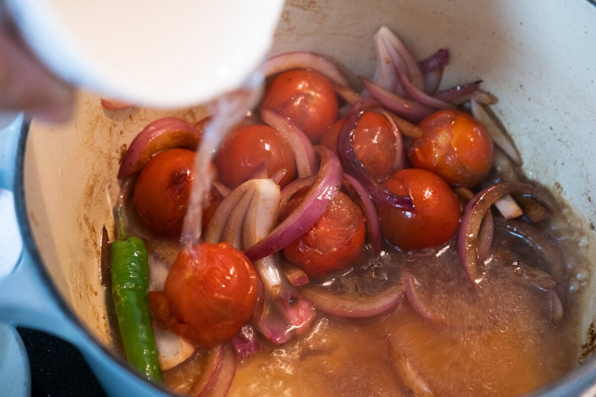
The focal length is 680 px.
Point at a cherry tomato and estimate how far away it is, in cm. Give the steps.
Pixel: (206, 294)
Edge pixels: (170, 328), (246, 257)
Size in the image = √((246 - 170)² + (328 - 257)²) = 104 px
Physical size ≈ 4.2 cm
Depth = focal length × physical size / size in the image = 680 × 4.2 / 104 = 27.5 cm
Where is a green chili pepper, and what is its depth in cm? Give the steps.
Pixel: (133, 301)
Edge pixels: (119, 208), (148, 378)
Size in the image = √((148 - 119)² + (378 - 208)²) = 172 px
Physical size ≈ 7.0 cm
Depth = focal length × physical size / size in the image = 680 × 7.0 / 172 = 27.7 cm
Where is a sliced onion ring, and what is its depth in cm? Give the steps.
Pixel: (304, 208)
Edge pixels: (254, 260), (338, 160)
Size in the image = √((338 - 254)² + (260 - 160)²) = 131 px
Physical size ≈ 5.6 cm
Depth = focal length × physical size / size in the image = 680 × 5.6 / 131 = 29.1 cm
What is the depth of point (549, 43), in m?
0.305
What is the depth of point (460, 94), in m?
0.346
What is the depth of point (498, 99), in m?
0.340
